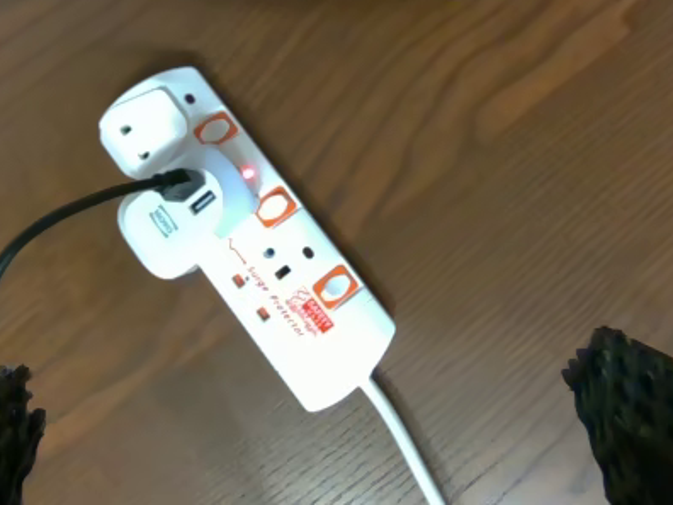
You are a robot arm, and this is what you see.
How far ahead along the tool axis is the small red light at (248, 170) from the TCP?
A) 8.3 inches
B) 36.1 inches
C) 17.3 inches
A
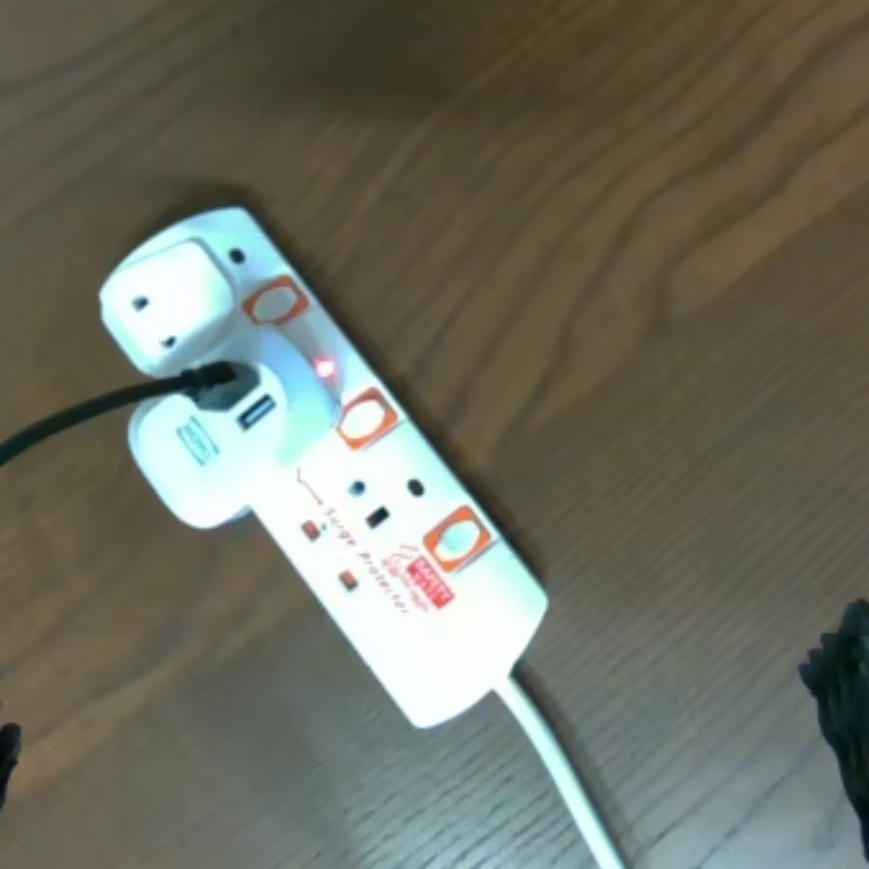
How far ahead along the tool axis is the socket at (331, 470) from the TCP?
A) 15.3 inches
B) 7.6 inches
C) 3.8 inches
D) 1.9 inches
B
